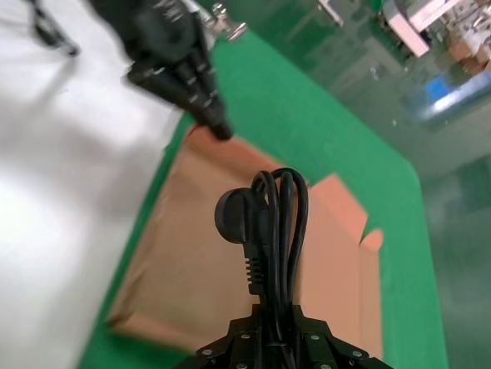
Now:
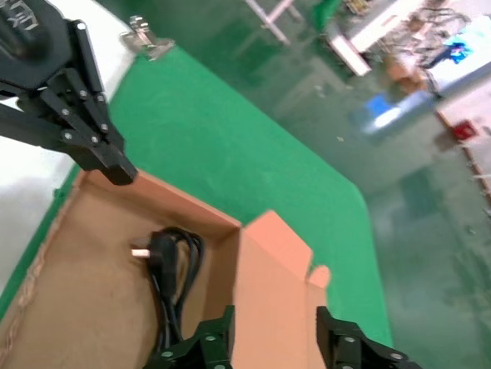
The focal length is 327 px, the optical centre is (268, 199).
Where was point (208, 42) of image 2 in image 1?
[264, 25]
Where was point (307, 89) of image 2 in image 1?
[361, 71]
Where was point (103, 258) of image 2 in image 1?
[200, 202]
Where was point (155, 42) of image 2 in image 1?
[232, 27]
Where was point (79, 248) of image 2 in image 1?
[183, 192]
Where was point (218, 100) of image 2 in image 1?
[285, 78]
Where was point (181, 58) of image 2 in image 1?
[253, 40]
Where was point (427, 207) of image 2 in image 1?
[486, 197]
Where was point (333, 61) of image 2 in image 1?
[390, 41]
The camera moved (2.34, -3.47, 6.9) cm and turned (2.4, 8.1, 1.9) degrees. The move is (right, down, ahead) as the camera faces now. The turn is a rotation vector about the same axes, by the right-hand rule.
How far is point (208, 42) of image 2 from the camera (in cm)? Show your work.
In image 1: (264, 25)
Lens distortion: small
With the camera's turn undone = (264, 25) rotated by (-2.4, -8.1, -1.9) degrees = (212, 41)
Parallax in x = 212 - 208 = 4 px, too small to triangulate
Depth by eye: about 263.1 cm
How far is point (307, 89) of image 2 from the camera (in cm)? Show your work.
In image 1: (361, 71)
Lens distortion: small
With the camera's turn undone = (361, 71) rotated by (-2.4, -8.1, -1.9) degrees = (308, 88)
Parallax in x = 308 - 307 = 1 px, too small to triangulate
Depth by eye: about 353.2 cm
